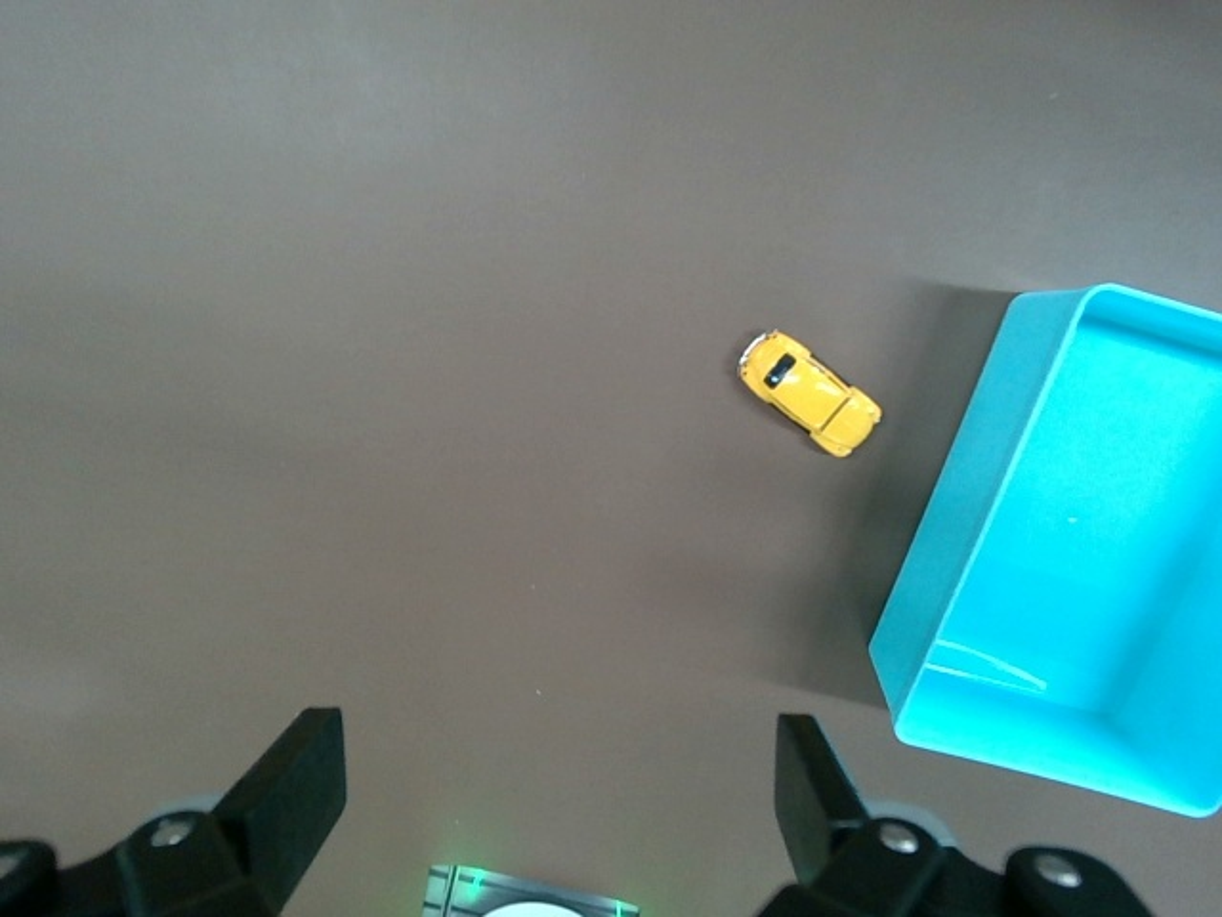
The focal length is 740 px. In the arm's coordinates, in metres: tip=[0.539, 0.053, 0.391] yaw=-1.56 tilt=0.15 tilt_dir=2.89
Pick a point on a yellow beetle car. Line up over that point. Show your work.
Yellow beetle car: at (778, 367)
Spot straight below the gripper: (616, 405)
Offset right in the image ≈ 0.112 m
Offset up in the image ≈ 0.031 m
Image right, in the arm's axes = (cos(yaw), sin(yaw)) = (cos(-1.56), sin(-1.56)) = (0.011, -1.000)
Image up, in the arm's axes = (-sin(yaw), cos(yaw)) = (1.000, 0.011)
Move = offset right × image right + offset up × image up = 0.112 × (0.011, -1.000) + 0.031 × (1.000, 0.011) = (0.032, -0.112) m
Goal = tip + move = (0.539, 0.053) + (0.032, -0.112) = (0.571, -0.059) m
Distance to move = √(0.032² + (-0.112)²) = 0.116 m
Lined up before moving (within 0.02 m)? 0.116 ≥ 0.02, so no
